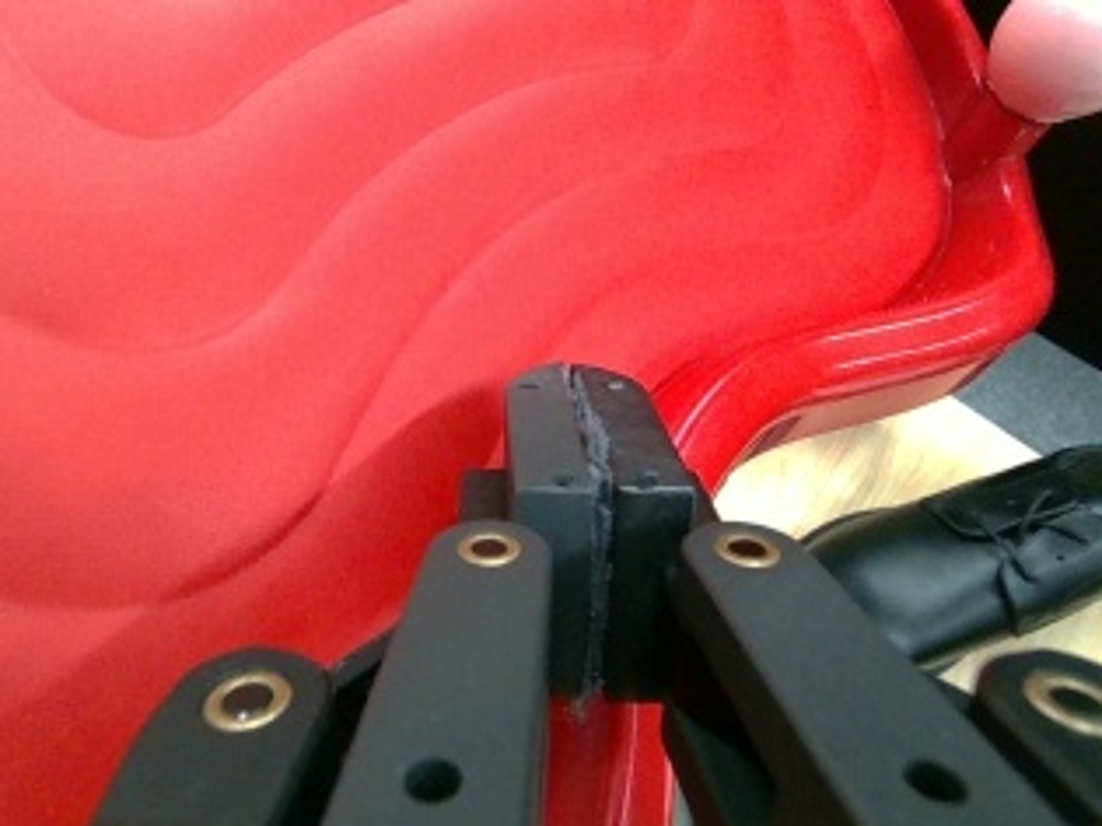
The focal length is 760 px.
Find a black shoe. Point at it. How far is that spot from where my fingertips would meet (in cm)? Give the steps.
Where the fingertips would meet: pixel (561, 433), depth: about 11.2 cm
Black shoe: pixel (974, 565), depth: about 40.8 cm
Ahead = object depth - fingertip depth = 40.8 - 11.2 = 29.6 cm
Right of the fingertips: about 25.0 cm
Down from the fingertips: about 7.6 cm
Distance = sqrt(ahead^2 + right^2 + down^2) = sqrt(29.6^2 + 25.0^2 + 7.6^2) = 39.5 cm
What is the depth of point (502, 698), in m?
0.053
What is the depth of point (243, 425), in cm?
10.0
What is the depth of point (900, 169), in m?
0.169
